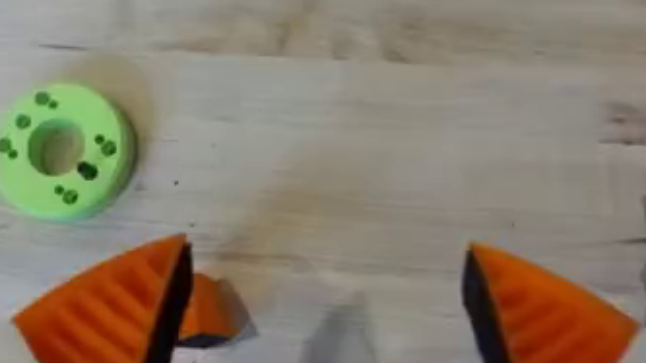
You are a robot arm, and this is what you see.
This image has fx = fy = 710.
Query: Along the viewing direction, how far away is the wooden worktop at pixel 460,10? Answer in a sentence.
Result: Along the camera's viewing axis, the wooden worktop at pixel 460,10 is 47.9 cm out.
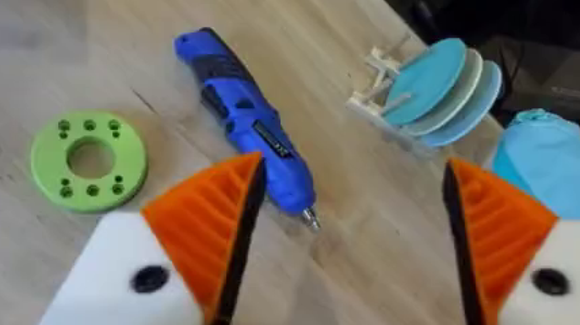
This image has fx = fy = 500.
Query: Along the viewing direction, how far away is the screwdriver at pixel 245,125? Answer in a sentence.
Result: Along the camera's viewing axis, the screwdriver at pixel 245,125 is 48.1 cm out.
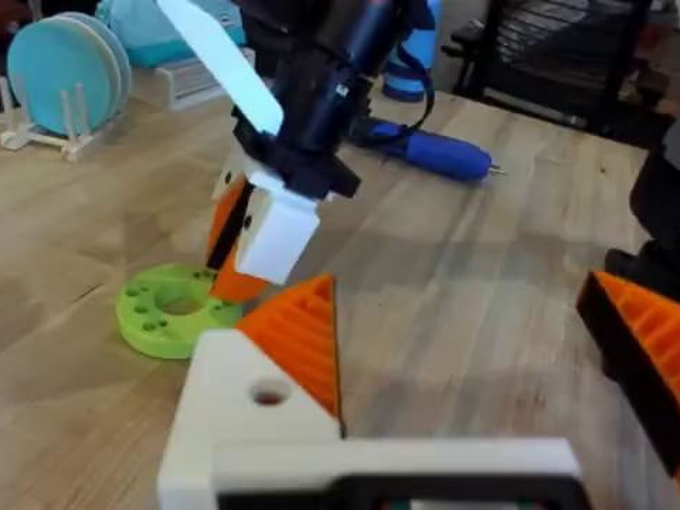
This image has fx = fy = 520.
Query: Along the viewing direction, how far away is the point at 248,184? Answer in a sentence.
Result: Along the camera's viewing axis, the point at 248,184 is 35.9 cm out.
